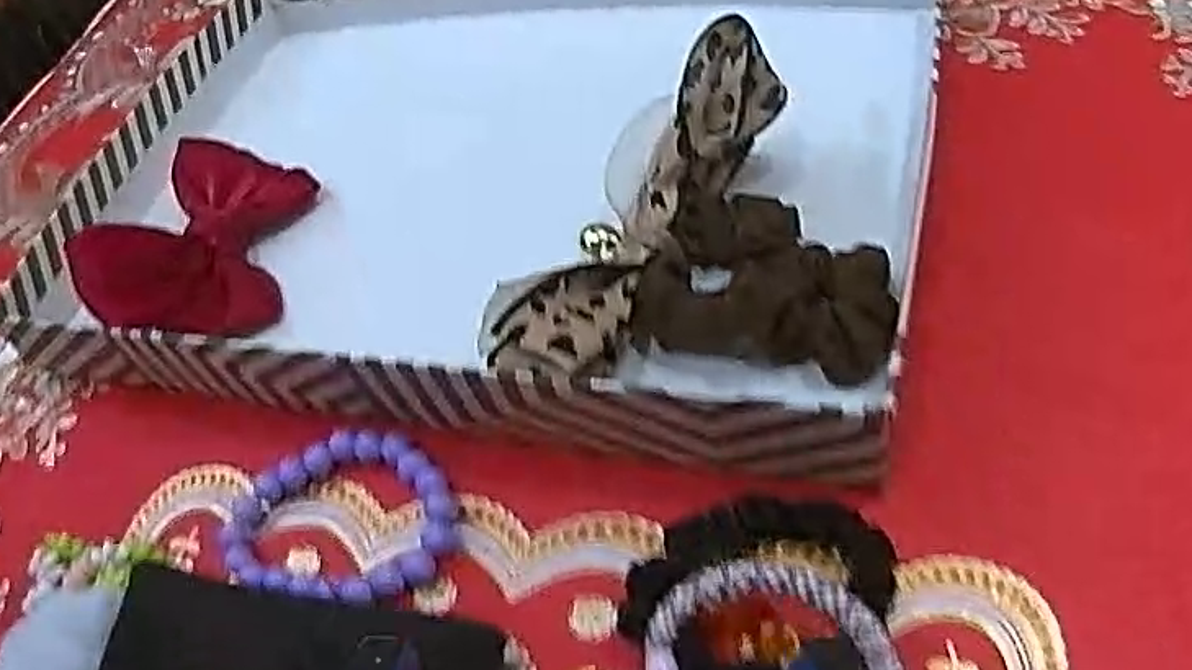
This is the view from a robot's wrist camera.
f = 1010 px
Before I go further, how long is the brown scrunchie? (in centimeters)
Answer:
about 7.1 cm
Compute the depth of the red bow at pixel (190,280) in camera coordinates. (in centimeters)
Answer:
about 34.3 cm
